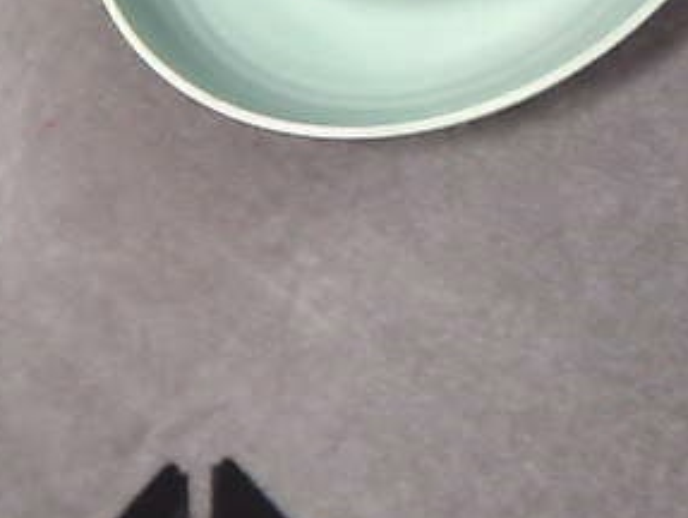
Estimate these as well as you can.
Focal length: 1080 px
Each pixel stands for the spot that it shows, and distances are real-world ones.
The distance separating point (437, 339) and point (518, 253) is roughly 3.2 centimeters.
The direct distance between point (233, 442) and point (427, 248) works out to 7.8 centimeters.
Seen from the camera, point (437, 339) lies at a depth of 30.2 centimeters.
